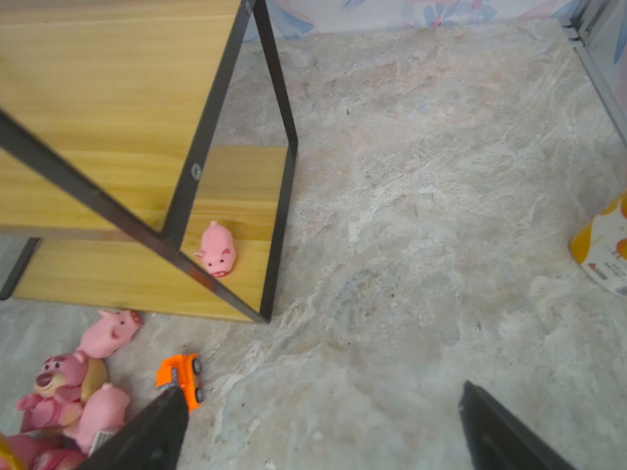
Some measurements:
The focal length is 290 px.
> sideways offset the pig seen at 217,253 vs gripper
left 9.9 centimetres
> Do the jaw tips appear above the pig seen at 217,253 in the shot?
no
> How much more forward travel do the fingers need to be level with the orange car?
about 11.1 centimetres
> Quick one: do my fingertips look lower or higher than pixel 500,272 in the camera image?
lower
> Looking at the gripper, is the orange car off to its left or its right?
left
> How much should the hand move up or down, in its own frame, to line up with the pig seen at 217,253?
down 4.5 centimetres
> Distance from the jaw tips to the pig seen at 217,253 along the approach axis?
about 17.3 centimetres
